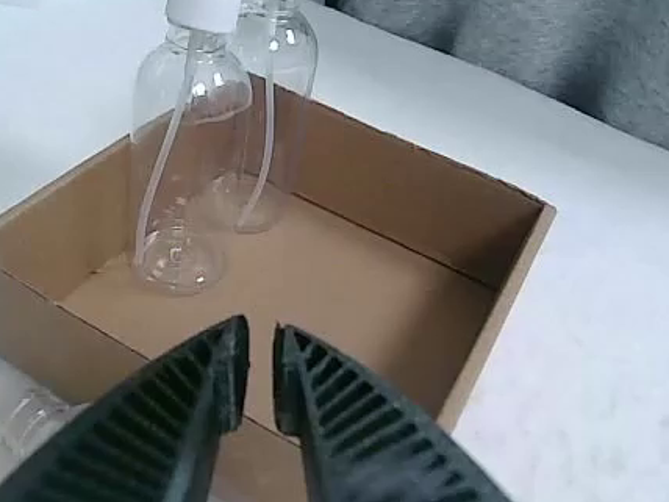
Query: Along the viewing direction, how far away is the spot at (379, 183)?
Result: 32.3 cm
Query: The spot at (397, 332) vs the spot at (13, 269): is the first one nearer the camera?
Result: no
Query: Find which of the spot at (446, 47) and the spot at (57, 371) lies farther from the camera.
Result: the spot at (446, 47)
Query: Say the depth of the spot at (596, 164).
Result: 41.7 cm
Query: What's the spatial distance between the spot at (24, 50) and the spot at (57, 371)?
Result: 25.4 cm
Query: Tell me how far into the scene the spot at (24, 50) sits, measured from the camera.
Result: 40.7 cm
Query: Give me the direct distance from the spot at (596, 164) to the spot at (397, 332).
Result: 19.7 cm
